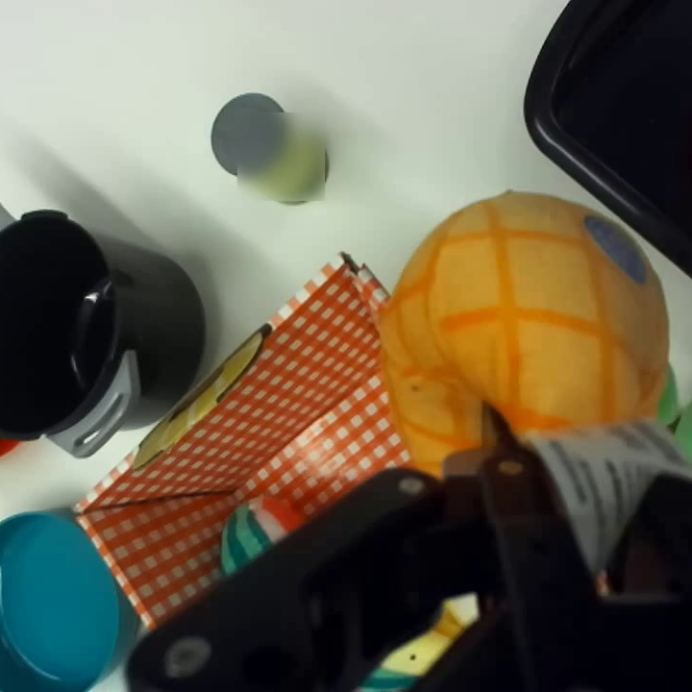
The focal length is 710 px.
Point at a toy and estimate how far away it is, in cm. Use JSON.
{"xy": [525, 318], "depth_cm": 13.6}
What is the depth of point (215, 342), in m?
0.42
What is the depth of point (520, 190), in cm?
38.4
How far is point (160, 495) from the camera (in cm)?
36.2
